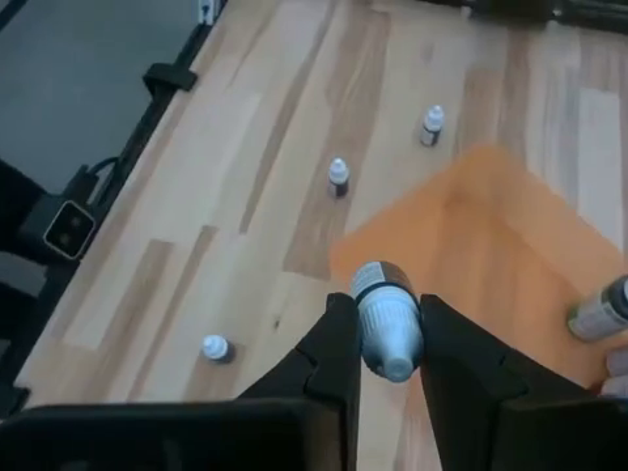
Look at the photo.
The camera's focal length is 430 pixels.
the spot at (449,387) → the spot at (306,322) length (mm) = 300
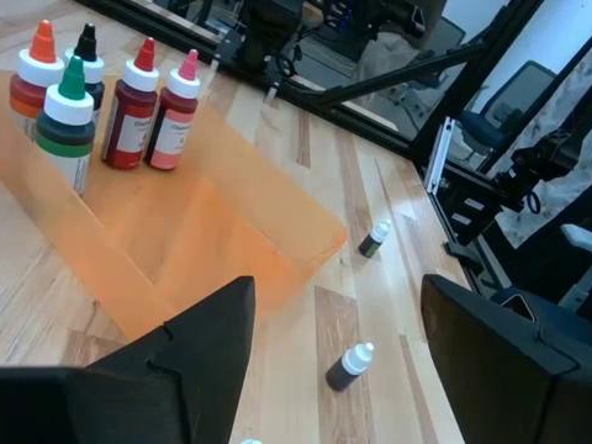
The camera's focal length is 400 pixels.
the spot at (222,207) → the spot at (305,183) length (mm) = 157
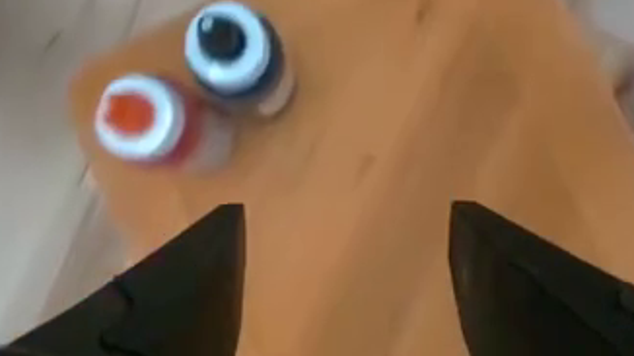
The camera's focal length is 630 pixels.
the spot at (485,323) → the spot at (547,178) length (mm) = 222
